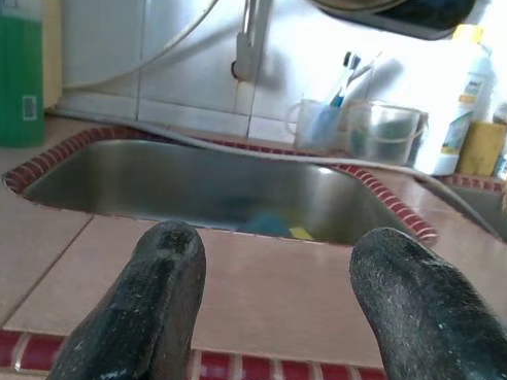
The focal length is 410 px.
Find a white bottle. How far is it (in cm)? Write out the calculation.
Location: (460, 77)
Endpoints: (430, 174), (474, 25)
Size in pixels = √((474 − 430)² + (174 − 25)²) = 155 px
Actual size ≈ 23.0 cm
Distance from the camera = focal length × actual size ÷ size in pixels = 410 × 23.0 ÷ 155 = 60.8 cm
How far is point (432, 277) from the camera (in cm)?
7.5
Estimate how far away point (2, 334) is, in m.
0.190
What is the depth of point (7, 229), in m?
0.282
